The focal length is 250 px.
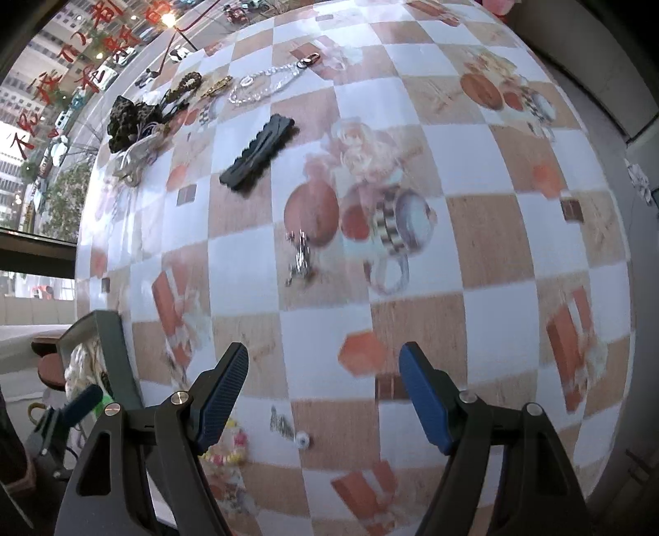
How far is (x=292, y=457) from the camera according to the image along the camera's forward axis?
0.17 meters

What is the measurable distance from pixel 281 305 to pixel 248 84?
248mm

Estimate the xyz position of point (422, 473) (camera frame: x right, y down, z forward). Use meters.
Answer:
(0.076, 0.147, 0.142)

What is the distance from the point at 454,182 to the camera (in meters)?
0.15

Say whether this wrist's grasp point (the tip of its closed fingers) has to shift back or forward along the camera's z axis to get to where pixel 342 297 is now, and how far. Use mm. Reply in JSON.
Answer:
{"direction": "forward", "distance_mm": 40}

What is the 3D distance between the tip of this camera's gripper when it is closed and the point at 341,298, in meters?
0.05

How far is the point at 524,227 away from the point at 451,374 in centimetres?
11.9

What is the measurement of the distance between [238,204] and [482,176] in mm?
196

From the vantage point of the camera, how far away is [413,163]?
0.16 meters

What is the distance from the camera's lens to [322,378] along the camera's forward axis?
168 millimetres

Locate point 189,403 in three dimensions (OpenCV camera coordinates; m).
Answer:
(-0.044, 0.040, 0.068)

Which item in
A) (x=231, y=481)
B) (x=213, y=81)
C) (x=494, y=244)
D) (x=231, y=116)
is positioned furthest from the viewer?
(x=213, y=81)

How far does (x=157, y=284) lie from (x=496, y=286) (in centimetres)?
29.3

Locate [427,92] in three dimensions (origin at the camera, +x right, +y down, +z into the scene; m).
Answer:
(0.092, -0.166, 0.164)

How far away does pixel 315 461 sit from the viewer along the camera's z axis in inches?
6.42

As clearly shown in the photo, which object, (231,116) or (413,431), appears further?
(231,116)

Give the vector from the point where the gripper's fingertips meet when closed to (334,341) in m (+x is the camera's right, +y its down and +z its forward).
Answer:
(0.007, 0.004, 0.039)

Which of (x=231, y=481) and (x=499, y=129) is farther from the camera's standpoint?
(x=231, y=481)

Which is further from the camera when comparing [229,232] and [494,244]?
[229,232]

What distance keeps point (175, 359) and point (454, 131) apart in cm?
31.5

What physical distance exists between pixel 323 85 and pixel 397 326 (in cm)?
22.3

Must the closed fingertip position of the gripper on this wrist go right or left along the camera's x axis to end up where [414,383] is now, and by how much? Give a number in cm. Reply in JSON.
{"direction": "right", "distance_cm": 3.5}

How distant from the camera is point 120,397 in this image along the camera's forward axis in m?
0.19

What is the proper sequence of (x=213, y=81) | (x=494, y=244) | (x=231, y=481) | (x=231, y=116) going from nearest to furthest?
(x=494, y=244) → (x=231, y=481) → (x=231, y=116) → (x=213, y=81)

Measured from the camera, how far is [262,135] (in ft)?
0.62

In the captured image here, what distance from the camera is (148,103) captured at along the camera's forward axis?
0.27m

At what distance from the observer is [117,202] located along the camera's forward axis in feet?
0.83
